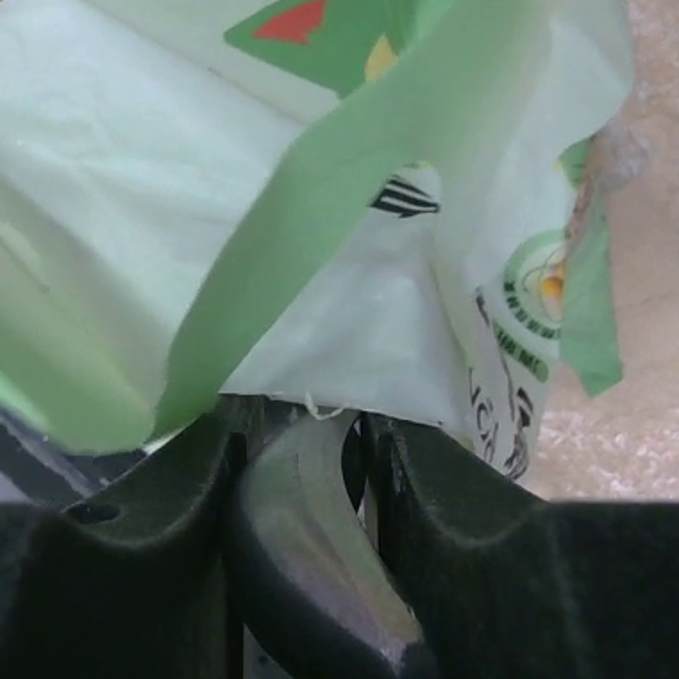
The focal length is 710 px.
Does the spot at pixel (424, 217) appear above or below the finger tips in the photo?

In the photo, the spot at pixel (424, 217) is above the finger tips.

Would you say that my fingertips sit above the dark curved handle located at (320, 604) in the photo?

Yes.

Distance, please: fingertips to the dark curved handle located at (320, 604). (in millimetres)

Something like 82 millimetres.

